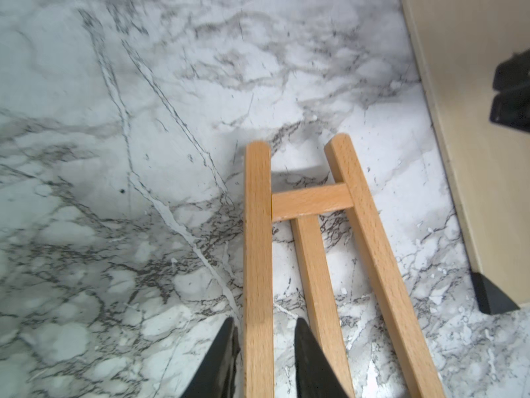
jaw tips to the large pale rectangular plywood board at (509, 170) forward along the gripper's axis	0.159 m
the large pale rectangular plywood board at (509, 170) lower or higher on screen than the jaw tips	Higher
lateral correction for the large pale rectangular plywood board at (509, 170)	Right
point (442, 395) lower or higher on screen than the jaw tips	Lower
